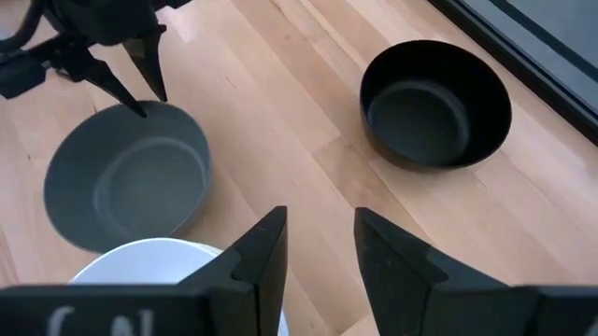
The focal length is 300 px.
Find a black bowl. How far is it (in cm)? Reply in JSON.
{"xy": [434, 101], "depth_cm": 38.5}
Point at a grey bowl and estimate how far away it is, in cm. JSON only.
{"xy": [129, 171], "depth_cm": 35.5}
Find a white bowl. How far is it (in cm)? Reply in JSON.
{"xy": [154, 260], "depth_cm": 21.5}
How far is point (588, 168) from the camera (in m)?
0.35
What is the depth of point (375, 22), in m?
0.44
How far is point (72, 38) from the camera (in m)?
0.25
